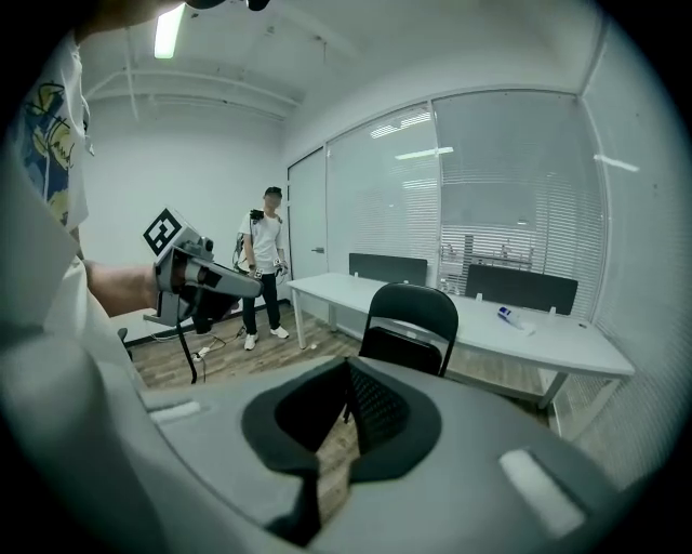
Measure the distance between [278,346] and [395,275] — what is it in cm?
147.5

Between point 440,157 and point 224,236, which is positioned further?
point 224,236

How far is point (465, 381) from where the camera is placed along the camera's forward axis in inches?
41.86

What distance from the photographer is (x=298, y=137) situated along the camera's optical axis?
2.008 metres

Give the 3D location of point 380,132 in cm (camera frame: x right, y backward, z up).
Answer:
(30.9, -123.8, 136.1)

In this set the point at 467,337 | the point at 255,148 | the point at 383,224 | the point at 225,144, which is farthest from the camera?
the point at 255,148

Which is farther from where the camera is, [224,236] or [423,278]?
[224,236]

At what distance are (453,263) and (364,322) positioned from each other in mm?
1078

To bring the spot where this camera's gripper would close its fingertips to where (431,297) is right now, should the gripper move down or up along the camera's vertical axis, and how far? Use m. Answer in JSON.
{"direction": "down", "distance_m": 0.040}

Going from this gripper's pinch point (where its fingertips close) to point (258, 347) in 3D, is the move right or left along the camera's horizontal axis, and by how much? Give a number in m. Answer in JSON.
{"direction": "left", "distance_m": 0.995}

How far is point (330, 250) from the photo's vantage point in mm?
1920

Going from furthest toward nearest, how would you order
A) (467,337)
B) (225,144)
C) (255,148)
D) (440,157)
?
(255,148)
(225,144)
(440,157)
(467,337)

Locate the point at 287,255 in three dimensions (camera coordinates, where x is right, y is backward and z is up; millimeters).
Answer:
(-1003, -2594, 327)

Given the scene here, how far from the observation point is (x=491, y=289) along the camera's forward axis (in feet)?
2.908

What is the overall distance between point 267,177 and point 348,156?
4.873ft

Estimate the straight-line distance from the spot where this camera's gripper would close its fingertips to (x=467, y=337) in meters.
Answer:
0.749

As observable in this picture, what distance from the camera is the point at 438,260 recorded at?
3.736ft

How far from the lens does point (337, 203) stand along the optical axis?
1727 mm

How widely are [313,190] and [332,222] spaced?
60.0 cm

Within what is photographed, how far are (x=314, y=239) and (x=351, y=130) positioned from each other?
1388mm

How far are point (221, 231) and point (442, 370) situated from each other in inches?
106.74

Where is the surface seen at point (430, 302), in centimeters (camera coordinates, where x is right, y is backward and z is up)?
(36.4, -66.2, -11.7)

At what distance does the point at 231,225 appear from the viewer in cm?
196.3

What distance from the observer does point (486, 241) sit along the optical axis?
2.935ft

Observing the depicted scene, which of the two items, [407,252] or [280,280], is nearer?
[407,252]

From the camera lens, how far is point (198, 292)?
7.02 inches

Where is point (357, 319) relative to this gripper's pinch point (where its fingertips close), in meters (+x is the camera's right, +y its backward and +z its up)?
(0.118, -1.697, -0.447)
